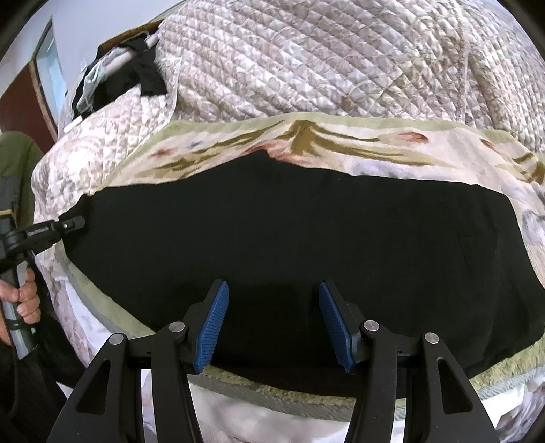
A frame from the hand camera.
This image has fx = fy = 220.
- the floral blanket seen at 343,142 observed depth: 307 mm
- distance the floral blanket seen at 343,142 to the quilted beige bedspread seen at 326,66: 242 mm
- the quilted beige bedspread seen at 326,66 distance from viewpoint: 382 mm
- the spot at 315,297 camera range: 126 mm
